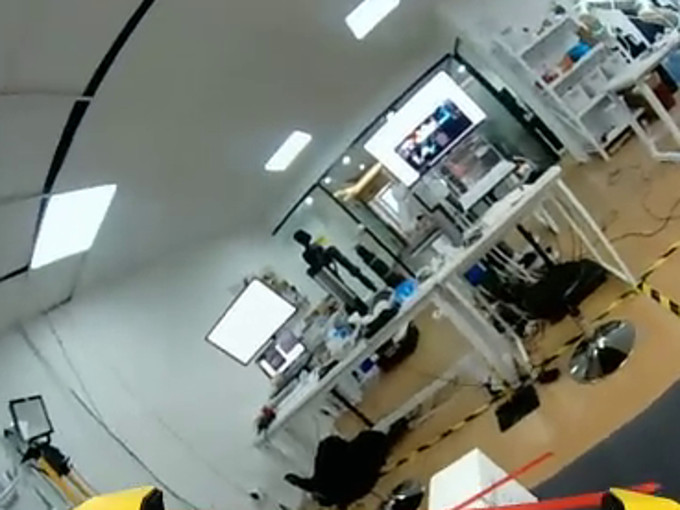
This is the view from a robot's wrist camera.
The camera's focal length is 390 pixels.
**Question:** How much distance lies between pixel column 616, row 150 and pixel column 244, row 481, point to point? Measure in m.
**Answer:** 4.73 m.

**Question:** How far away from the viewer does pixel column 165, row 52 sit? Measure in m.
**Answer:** 1.81 m.

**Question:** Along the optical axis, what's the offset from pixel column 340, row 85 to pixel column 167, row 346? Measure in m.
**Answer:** -0.98 m.

